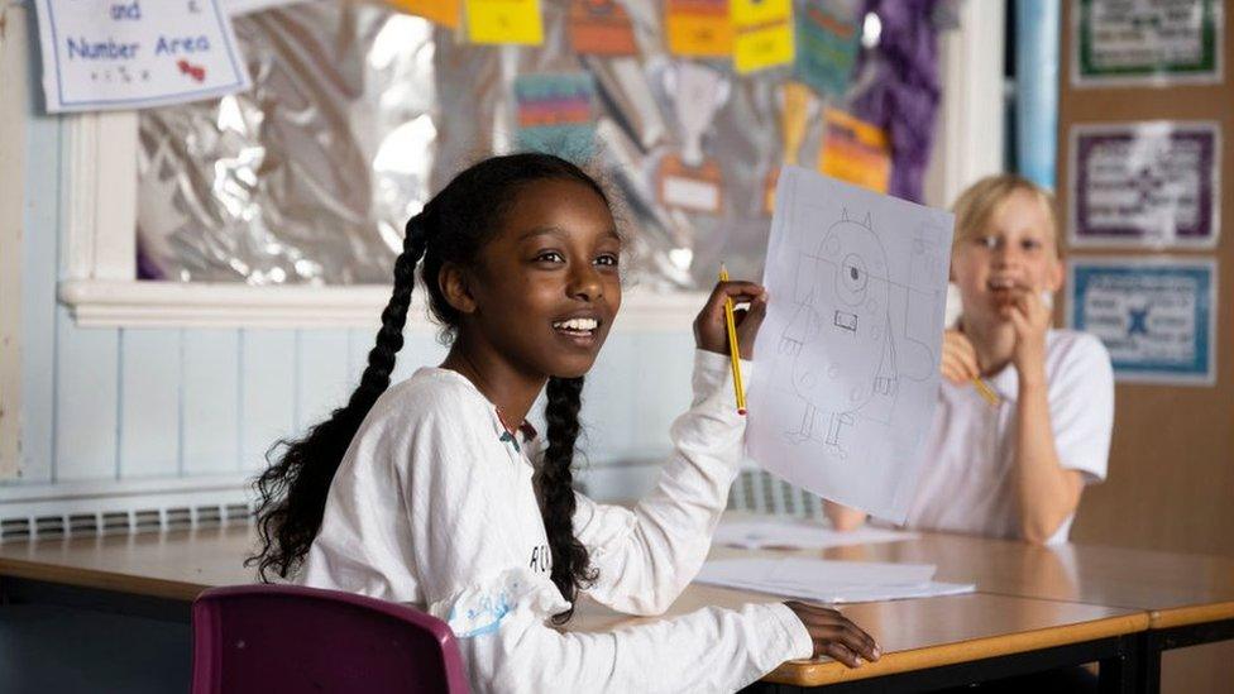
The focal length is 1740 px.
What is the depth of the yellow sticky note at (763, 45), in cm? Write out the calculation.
Edges: (733, 55), (794, 41)
Actual size ≈ 12.3 cm
Apparent size = √((794 - 733)² + (55 - 41)²) = 63 px
Depth = focal length · actual size / apparent size = 1740 · 12.3 / 63 = 339.7 cm
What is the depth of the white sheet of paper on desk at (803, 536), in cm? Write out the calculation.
Edges: (715, 533), (913, 533)
Actual size ≈ 27.7 cm
Apparent size = 913 - 715 = 198 px
Depth = focal length · actual size / apparent size = 1740 · 27.7 / 198 = 243.4 cm
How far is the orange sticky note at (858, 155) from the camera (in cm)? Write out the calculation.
Edges: (825, 109), (887, 191)
Actual size ≈ 21.4 cm
Apparent size = √((887 - 825)² + (191 - 109)²) = 103 px
Depth = focal length · actual size / apparent size = 1740 · 21.4 / 103 = 361.5 cm
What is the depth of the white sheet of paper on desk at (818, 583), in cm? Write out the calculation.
Edges: (698, 574), (974, 590)
Actual size ≈ 31.3 cm
Apparent size = √((974 - 698)² + (590 - 574)²) = 276 px
Depth = focal length · actual size / apparent size = 1740 · 31.3 / 276 = 197.3 cm
